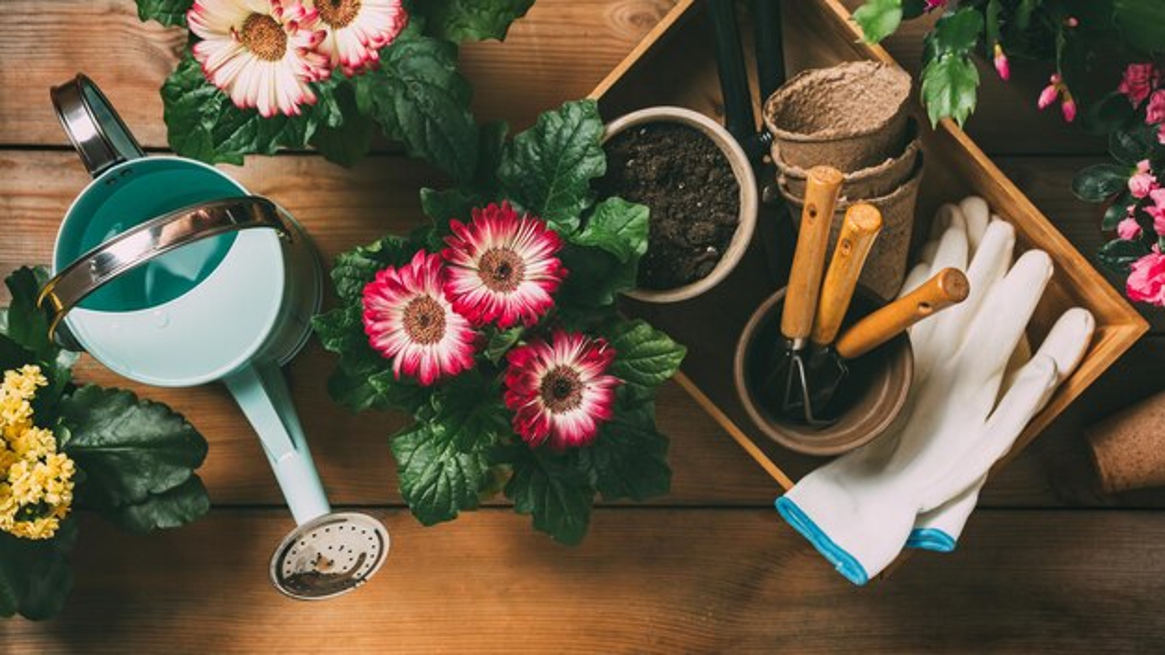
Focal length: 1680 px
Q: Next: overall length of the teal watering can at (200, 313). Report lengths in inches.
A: 13.5 in
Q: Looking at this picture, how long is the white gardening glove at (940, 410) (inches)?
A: 9.1 in
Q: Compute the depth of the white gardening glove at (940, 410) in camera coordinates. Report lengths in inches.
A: 40.9 in
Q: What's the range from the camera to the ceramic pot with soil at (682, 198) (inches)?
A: 40.1 in
